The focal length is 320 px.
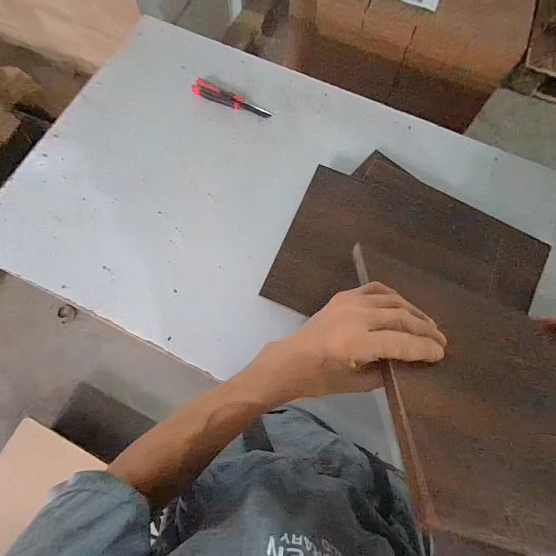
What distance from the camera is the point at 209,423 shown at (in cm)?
29.3

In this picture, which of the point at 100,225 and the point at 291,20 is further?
the point at 291,20

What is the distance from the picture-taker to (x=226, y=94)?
2.436 feet

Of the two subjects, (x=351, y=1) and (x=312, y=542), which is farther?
(x=351, y=1)

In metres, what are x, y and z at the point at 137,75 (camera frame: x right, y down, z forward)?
(-0.346, -0.497, 0.772)

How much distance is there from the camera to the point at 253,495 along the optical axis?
0.905 ft

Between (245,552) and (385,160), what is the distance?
2.261ft

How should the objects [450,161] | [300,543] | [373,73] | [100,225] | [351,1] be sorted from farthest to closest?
[373,73], [351,1], [450,161], [100,225], [300,543]

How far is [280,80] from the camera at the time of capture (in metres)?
0.777

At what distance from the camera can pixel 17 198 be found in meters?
0.663

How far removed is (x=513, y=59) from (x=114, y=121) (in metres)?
1.309

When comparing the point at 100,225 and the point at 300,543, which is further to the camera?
the point at 100,225

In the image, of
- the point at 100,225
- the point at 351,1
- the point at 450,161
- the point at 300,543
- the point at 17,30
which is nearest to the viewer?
the point at 300,543

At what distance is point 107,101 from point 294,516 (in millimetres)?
888

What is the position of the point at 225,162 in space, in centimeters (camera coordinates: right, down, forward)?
(-11.7, -25.5, 70.1)

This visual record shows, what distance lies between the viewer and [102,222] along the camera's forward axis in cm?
65.1

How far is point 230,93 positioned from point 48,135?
0.427m

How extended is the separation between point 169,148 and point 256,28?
1864 millimetres

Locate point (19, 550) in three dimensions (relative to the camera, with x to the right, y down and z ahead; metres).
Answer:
(-0.173, 0.182, 0.213)

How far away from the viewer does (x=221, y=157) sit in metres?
0.704

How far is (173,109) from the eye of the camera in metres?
0.742

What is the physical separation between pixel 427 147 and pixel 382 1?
2.310 feet

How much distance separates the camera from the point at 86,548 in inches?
8.39
